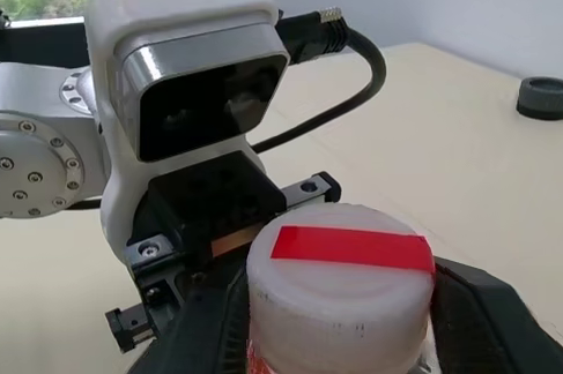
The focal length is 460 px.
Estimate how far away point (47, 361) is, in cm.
26.5
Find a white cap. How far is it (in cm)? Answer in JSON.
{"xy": [339, 327], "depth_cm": 8.3}
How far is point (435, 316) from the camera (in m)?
0.093
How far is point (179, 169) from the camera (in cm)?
15.0
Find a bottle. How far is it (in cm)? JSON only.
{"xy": [345, 373], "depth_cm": 8.9}
